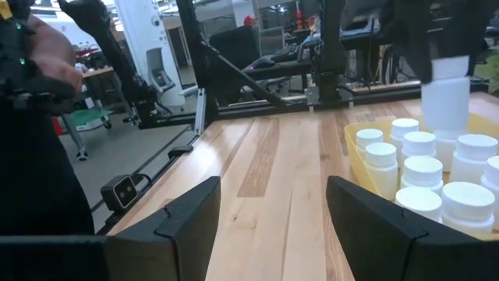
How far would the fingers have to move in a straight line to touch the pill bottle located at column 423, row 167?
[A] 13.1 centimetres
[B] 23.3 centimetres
[B]
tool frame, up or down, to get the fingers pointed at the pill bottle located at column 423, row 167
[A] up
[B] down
[B]
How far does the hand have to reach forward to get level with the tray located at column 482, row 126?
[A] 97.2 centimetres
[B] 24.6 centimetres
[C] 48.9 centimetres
[B]
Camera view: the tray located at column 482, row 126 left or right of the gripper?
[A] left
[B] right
[B]
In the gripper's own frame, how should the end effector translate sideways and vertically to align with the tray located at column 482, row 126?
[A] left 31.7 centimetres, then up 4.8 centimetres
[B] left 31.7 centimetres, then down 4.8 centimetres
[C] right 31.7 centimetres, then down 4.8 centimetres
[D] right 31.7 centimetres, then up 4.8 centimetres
[C]
